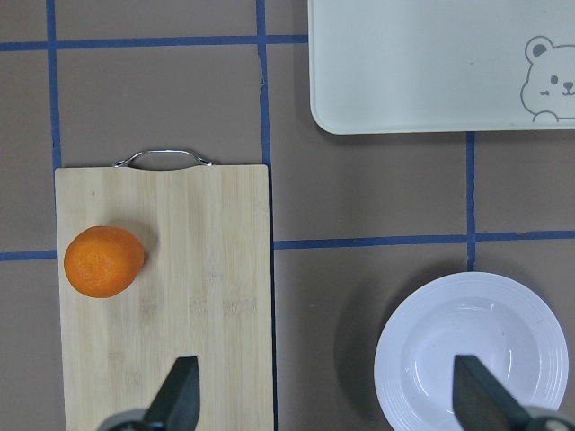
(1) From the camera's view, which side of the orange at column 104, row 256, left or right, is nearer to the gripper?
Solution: right
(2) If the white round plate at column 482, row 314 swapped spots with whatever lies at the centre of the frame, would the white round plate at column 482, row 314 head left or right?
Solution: left
